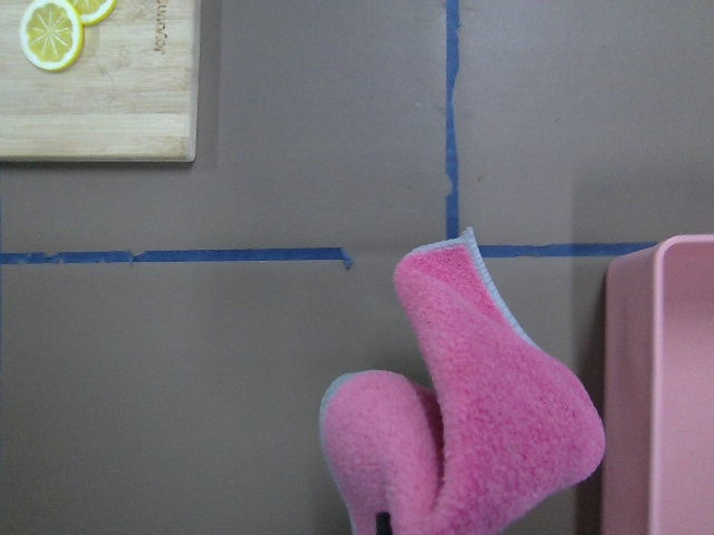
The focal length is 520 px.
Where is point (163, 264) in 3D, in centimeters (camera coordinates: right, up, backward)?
(-16.7, 0.1, -44.3)

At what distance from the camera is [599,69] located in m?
0.422

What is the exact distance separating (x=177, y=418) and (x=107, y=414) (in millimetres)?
62

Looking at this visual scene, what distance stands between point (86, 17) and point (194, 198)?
18.0cm

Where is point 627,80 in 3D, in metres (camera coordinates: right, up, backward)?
(0.220, 0.151, -0.420)

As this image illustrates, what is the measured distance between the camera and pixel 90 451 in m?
0.443

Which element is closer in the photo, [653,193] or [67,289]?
[653,193]

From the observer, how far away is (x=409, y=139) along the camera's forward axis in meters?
0.431

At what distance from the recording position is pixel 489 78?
1.405 feet

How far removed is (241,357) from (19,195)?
0.246m

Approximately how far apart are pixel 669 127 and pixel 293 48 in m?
0.317

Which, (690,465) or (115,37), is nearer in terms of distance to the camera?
(690,465)

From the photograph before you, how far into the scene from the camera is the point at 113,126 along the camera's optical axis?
437mm

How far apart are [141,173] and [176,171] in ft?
0.104

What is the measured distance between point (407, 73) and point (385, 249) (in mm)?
149

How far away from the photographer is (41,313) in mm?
450

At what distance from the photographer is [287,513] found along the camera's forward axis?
1.406ft

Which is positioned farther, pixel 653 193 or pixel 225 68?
pixel 225 68

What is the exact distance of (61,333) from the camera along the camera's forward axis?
1.470ft

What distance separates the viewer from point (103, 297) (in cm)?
44.6

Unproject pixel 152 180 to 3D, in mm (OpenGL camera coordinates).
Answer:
(-179, 74, -447)
